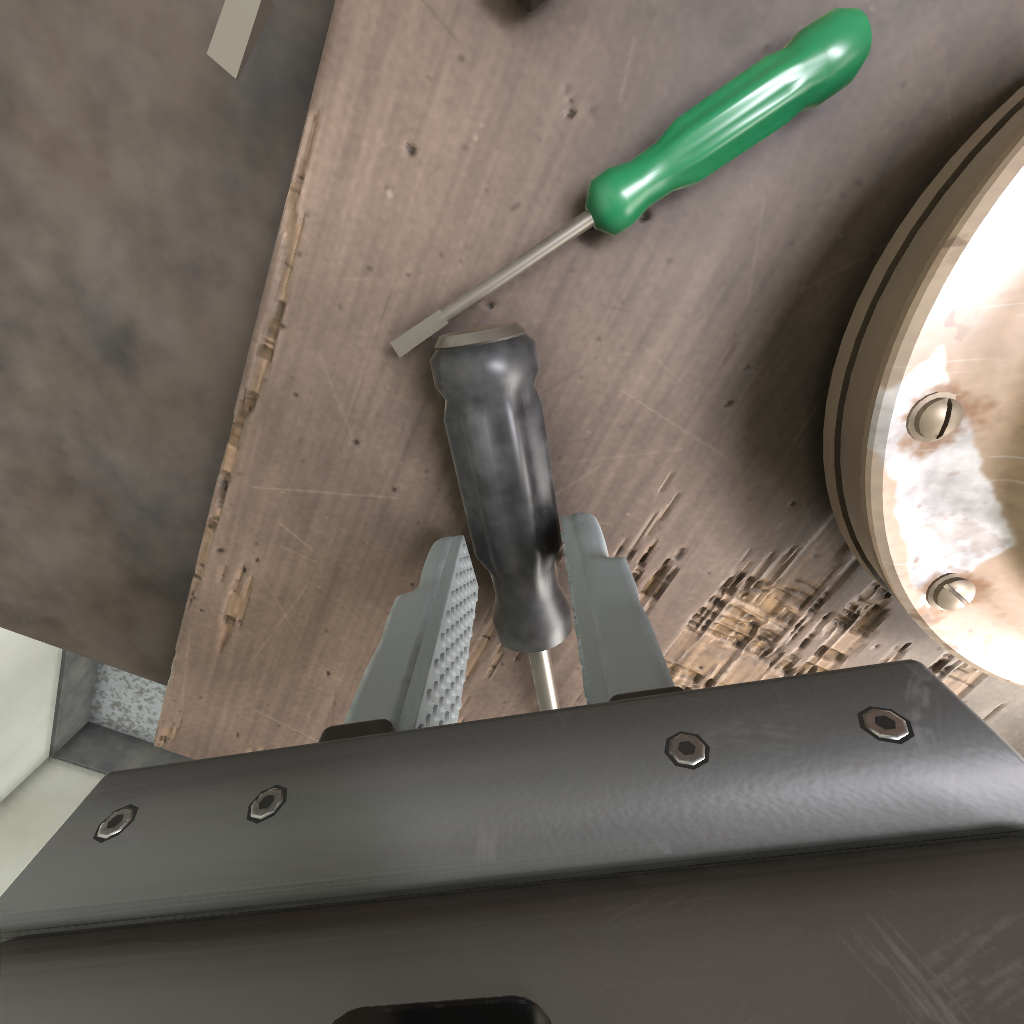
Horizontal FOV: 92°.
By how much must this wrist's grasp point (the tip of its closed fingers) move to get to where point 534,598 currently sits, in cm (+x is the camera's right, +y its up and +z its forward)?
(0.5, -1.5, 0.3)

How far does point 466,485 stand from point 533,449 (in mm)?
22

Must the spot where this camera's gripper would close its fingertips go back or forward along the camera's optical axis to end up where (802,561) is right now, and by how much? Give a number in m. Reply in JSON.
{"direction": "forward", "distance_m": 0.026}

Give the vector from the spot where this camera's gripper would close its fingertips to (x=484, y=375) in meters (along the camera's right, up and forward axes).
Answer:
(-0.009, 0.047, -0.029)

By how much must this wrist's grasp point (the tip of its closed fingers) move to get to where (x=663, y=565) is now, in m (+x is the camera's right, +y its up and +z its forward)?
(0.054, -0.007, 0.029)

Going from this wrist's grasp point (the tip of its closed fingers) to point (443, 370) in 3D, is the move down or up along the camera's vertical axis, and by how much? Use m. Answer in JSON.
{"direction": "up", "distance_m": 0.049}

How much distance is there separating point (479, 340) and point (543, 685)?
122 millimetres

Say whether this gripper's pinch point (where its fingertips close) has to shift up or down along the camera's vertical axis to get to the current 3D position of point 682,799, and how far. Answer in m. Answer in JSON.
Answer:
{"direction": "down", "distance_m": 0.016}

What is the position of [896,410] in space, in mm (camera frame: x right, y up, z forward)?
(88, 23, 112)

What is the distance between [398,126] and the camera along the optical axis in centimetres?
13.0

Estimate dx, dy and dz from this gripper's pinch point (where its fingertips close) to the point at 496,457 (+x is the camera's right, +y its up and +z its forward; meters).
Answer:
(-0.006, 0.028, -0.019)

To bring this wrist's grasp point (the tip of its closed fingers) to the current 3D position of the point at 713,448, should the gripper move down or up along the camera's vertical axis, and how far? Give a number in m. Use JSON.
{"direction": "up", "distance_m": 0.034}

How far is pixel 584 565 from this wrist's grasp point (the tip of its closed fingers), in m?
0.039

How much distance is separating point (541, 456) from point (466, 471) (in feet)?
0.072

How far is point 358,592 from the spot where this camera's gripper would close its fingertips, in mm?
73

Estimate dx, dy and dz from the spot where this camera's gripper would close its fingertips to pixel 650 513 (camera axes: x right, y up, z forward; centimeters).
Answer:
(4.7, 1.2, 1.9)

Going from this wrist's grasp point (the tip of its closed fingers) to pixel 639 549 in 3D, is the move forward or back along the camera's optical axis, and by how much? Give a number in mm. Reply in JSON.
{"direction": "forward", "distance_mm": 25}

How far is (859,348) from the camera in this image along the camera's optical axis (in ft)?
0.417

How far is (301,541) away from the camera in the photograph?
18.0 centimetres

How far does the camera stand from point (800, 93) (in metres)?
0.113
